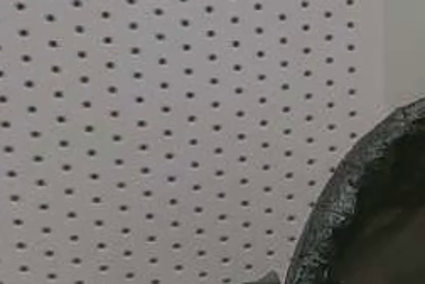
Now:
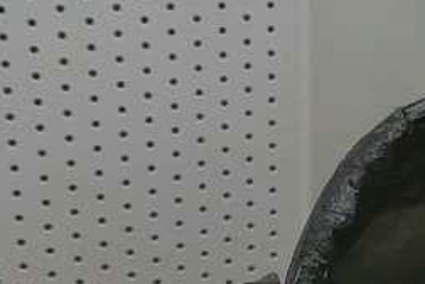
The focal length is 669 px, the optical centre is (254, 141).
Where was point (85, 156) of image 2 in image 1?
[177, 152]
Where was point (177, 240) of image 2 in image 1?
[263, 232]
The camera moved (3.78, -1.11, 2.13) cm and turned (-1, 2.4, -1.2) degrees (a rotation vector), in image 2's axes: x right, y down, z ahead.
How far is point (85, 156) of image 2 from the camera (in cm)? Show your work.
Match in image 1: (177, 152)
Lens distortion: small
Corrected for the turn = (177, 152) rotated by (1, -2.4, 1.2) degrees = (148, 138)
Parallax in x = 148 - 85 = 63 px
Pixels from centre = 148 - 254 = -106 px
Depth = (focal length * move right - pixels from centre * move ahead) / parallax = (669 * 3.78 - (-106) * 2.13) / 63 = (2528.82 - (-225.78)) / 63 = 2754.6 / 63 = 43.7 cm
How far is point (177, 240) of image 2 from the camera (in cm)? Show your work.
Match in image 1: (263, 232)
Lens distortion: small
Corrected for the turn = (263, 232) rotated by (1, -2.4, 1.2) degrees = (233, 220)
Parallax in x = 233 - 177 = 56 px
Pixels from centre = 233 - 254 = -21 px
Depth = (focal length * move right - pixels from centre * move ahead) / parallax = (669 * 3.78 - (-21) * 2.13) / 56 = (2528.82 - (-44.73)) / 56 = 2573.55 / 56 = 46.0 cm
